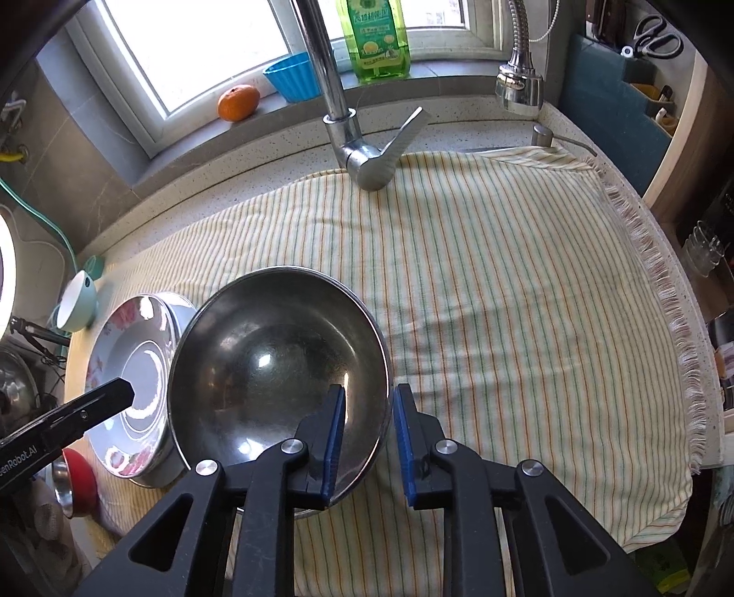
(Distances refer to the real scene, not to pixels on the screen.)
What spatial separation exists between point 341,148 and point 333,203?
0.07m

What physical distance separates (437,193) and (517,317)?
0.15 meters

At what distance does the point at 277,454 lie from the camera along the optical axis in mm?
73

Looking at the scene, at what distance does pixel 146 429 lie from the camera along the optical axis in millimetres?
195

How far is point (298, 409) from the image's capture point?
0.16 m

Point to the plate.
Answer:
(133, 381)

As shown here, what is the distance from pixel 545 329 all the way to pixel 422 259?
0.12 m

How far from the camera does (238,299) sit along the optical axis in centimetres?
17.2

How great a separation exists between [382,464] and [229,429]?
106mm

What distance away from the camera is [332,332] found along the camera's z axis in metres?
0.17

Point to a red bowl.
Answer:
(78, 478)

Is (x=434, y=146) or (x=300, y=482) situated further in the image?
(x=434, y=146)

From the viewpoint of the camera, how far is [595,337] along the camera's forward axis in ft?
0.58

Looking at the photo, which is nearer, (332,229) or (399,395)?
(399,395)

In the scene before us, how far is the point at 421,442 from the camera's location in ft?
0.26

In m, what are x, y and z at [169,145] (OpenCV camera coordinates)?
(-0.427, -0.371, 0.408)

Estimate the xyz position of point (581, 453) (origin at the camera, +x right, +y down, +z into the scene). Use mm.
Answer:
(157, 99, 147)

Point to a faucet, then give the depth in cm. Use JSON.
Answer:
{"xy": [358, 152], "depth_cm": 24.8}

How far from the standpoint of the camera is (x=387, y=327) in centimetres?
21.5

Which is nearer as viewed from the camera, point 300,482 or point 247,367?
point 300,482
